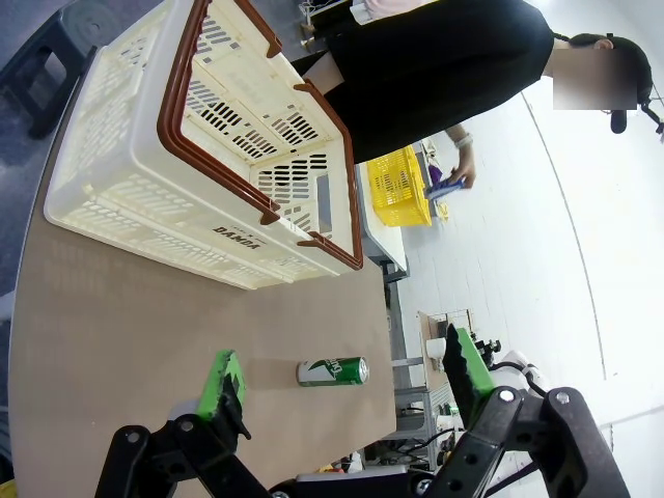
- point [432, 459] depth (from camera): 257.8 cm
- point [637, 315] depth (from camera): 333.1 cm
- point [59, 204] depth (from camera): 28.1 cm
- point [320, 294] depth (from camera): 86.8 cm
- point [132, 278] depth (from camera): 40.8 cm
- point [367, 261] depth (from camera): 124.0 cm
